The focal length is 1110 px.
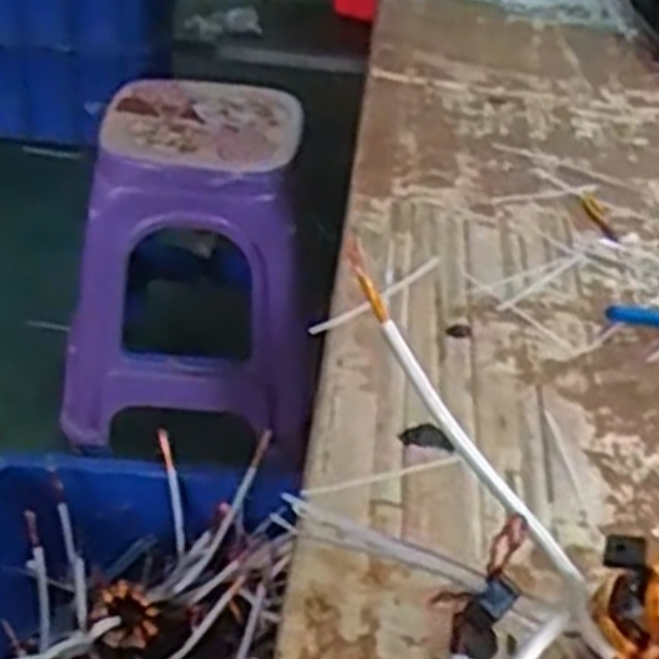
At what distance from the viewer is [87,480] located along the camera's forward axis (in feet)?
3.840

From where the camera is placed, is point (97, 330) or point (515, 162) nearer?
point (515, 162)

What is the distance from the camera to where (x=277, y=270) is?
160.3 centimetres

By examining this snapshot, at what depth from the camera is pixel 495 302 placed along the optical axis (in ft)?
2.725

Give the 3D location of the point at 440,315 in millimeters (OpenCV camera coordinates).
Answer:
(79, -9, 810)

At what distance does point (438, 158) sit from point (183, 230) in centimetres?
61.5

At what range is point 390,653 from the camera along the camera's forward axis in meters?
0.542

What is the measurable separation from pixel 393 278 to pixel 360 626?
356 mm

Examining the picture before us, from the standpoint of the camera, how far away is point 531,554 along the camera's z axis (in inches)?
24.12

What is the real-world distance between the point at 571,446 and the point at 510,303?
161 millimetres

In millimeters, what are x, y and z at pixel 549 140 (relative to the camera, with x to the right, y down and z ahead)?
(211, -180, 1108)

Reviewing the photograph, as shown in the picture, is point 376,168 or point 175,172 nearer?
point 376,168

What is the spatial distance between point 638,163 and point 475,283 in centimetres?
30.7

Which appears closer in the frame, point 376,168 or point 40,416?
point 376,168

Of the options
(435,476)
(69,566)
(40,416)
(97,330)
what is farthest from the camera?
(40,416)

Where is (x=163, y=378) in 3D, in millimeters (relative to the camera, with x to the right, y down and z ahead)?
(-249, 74, 1659)

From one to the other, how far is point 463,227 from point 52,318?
123.6 cm

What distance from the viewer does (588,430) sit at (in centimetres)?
71.7

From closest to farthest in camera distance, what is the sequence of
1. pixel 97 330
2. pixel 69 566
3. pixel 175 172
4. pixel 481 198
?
pixel 481 198, pixel 69 566, pixel 175 172, pixel 97 330

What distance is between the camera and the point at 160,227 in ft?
5.075

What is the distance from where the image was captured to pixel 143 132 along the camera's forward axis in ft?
5.280

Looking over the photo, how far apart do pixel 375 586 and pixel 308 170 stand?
1044mm

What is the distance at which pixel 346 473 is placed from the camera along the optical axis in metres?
0.653
